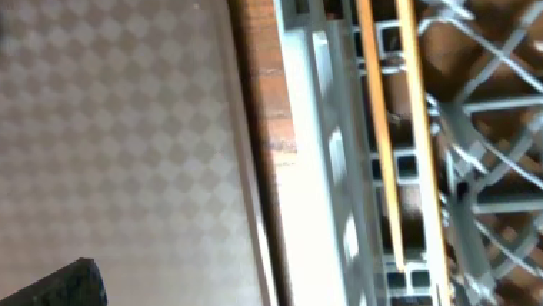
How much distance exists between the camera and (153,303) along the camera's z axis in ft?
1.077

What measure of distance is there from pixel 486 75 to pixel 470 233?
0.078 metres

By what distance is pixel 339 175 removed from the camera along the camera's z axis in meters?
0.194

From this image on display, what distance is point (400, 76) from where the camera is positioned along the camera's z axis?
0.233m

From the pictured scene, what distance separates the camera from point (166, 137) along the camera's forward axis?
0.952ft

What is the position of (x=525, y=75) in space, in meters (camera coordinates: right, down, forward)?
(0.122, -0.037, 0.210)

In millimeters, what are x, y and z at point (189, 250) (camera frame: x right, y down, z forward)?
(-51, 62, 309)

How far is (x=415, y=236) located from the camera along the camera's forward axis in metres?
0.256

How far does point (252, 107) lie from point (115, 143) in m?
0.093

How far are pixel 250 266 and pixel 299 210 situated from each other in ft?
0.167

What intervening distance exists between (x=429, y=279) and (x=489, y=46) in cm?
13.3

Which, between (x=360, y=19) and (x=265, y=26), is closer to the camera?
(x=360, y=19)

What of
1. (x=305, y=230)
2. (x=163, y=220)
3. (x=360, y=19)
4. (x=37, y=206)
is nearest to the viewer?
(x=360, y=19)

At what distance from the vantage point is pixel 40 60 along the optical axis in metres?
0.298

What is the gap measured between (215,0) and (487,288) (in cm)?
19.6

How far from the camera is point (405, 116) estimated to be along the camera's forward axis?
0.241 meters

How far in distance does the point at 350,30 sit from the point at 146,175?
0.158 m

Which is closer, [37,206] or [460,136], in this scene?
[460,136]

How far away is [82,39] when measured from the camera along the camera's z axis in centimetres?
28.6

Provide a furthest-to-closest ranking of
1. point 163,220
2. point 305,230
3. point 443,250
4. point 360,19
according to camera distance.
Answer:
point 163,220 > point 305,230 > point 443,250 > point 360,19

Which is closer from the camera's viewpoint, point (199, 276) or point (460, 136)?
point (460, 136)

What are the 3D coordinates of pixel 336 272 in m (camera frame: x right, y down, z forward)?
(0.025, 0.046, 0.179)

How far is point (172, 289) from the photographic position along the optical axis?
1.053 ft
